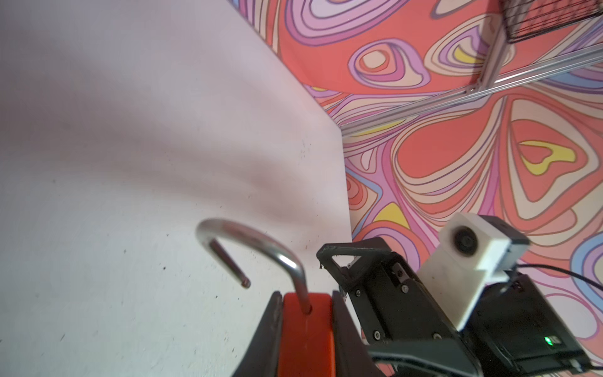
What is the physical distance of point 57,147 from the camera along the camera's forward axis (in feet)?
0.513

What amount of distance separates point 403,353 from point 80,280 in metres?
0.230

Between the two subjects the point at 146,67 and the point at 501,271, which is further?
the point at 146,67

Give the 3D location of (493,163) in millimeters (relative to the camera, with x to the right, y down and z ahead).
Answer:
(550, -57, 608)

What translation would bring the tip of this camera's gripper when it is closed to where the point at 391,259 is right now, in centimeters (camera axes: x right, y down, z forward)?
(9.3, 2.1, 12.5)

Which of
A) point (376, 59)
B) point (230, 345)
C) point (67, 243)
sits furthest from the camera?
point (376, 59)

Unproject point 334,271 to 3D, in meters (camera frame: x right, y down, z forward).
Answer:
(0.030, 0.079, 0.204)

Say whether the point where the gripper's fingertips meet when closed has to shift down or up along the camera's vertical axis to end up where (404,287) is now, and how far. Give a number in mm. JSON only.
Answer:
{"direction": "down", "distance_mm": 35}

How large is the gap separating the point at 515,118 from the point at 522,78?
4.24 inches

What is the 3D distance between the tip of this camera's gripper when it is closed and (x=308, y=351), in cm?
2.0

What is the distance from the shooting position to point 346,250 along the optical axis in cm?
19.0

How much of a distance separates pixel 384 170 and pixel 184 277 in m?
0.696

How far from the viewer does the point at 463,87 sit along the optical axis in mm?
663

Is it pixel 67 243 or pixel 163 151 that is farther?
pixel 163 151

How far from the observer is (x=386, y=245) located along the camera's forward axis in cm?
21.0

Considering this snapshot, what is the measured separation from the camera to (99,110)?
18.1 cm

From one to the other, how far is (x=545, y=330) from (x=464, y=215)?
112mm

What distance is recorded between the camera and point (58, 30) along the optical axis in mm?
166

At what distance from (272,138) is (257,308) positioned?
0.268m

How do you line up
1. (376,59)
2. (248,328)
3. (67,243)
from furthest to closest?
(376,59) > (248,328) > (67,243)

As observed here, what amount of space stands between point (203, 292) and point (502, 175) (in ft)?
2.539

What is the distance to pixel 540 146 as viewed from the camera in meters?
0.565

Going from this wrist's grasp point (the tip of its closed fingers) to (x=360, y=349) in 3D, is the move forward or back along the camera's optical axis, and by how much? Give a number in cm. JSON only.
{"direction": "back", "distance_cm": 3.1}

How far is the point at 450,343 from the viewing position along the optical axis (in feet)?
0.470

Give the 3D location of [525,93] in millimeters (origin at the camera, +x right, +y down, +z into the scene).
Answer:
(636, -246, 602)

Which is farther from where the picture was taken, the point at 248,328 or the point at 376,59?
the point at 376,59

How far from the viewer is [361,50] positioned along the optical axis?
1.700ft
